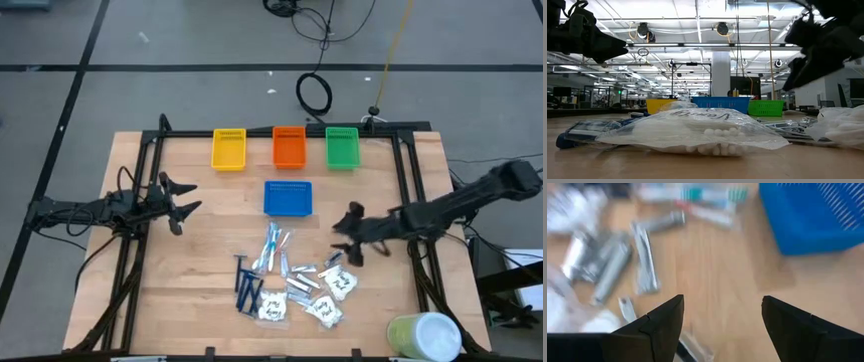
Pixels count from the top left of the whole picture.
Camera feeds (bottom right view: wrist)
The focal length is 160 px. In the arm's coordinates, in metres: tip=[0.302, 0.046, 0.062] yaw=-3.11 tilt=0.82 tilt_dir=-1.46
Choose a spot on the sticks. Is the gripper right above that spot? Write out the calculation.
Sticks: pixel (695, 195)
Where the gripper would land: (721, 318)
Error right in the image ~ -0.031 m
Error up in the image ~ 0.168 m
Image right, in the arm's axes = (cos(yaw), sin(yaw)) = (cos(-3.11), sin(-3.11)) = (-1.000, -0.032)
Image up, in the arm's axes = (-sin(yaw), cos(yaw)) = (0.032, -1.000)
Move = error right * image right + error up * image up = -0.031 * (-1.000, -0.032) + 0.168 * (0.032, -1.000) = (0.036, -0.167) m
New position = tip + move = (0.302, 0.046) + (0.036, -0.167) = (0.338, -0.121) m
Distance to move = sqrt(0.036**2 + (-0.167)**2) = 0.171 m
Lined up (within 0.02 m)? 0.171 >= 0.02, so no
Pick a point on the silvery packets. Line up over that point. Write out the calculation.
Silvery packets: pixel (612, 268)
Where the gripper would land: (721, 318)
Error right in the image ~ -0.131 m
Error up in the image ~ 0.059 m
Image right, in the arm's axes = (cos(yaw), sin(yaw)) = (cos(-3.11), sin(-3.11)) = (-1.000, -0.032)
Image up, in the arm's axes = (-sin(yaw), cos(yaw)) = (0.032, -1.000)
Move = error right * image right + error up * image up = -0.131 * (-1.000, -0.032) + 0.059 * (0.032, -1.000) = (0.133, -0.055) m
New position = tip + move = (0.302, 0.046) + (0.133, -0.055) = (0.435, -0.009) m
Distance to move = sqrt(0.133**2 + (-0.055)**2) = 0.144 m
Already lined up (within 0.02 m)? 0.144 >= 0.02, so no
